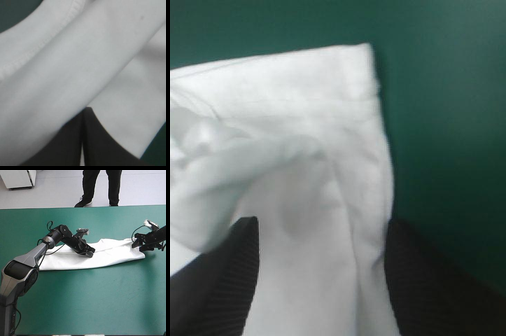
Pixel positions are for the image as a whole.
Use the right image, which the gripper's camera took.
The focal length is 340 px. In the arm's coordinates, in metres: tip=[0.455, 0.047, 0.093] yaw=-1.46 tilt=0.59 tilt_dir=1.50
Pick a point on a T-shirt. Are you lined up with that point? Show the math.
T-shirt: at (306, 105)
Going straight down, the gripper lands at: (332, 234)
Gap right in the image ≈ -0.014 m
Gap up in the image ≈ 0.046 m
Image right, in the arm's axes = (cos(yaw), sin(yaw)) = (cos(-1.46), sin(-1.46)) = (0.111, -0.994)
Image up, in the arm's axes = (-sin(yaw), cos(yaw)) = (0.994, 0.111)
Move = gap right × image right + gap up × image up = -0.014 × (0.111, -0.994) + 0.046 × (0.994, 0.111) = (0.044, 0.019) m
New position = tip + move = (0.455, 0.047) + (0.044, 0.019) = (0.499, 0.066) m
Distance to move = √(0.044² + 0.019²) = 0.048 m
Lined up (within 0.02 m)? 0.048 ≥ 0.02, so no
